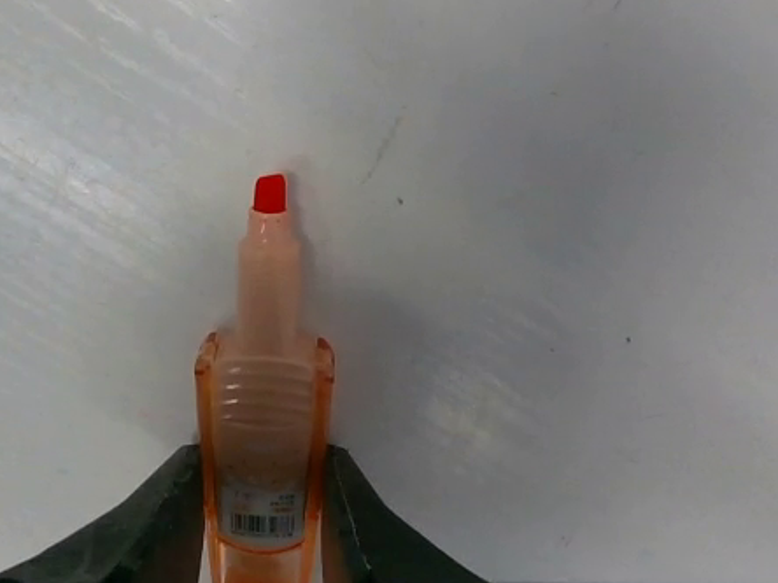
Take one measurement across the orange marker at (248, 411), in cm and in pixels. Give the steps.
Real size ~ 2.6 cm
Edges: (198, 411), (328, 411)
Size in pixels = 328 - 198 = 130 px
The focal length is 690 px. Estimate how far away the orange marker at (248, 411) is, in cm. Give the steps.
Distance from the camera = focal length * real size / size in pixels = 690 * 2.6 / 130 = 13.8 cm
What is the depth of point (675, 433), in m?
0.14
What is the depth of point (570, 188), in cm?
11.4
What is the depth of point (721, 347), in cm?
12.6
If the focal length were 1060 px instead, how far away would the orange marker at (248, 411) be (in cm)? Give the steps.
Distance from the camera = focal length * real size / size in pixels = 1060 * 2.6 / 130 = 21.2 cm
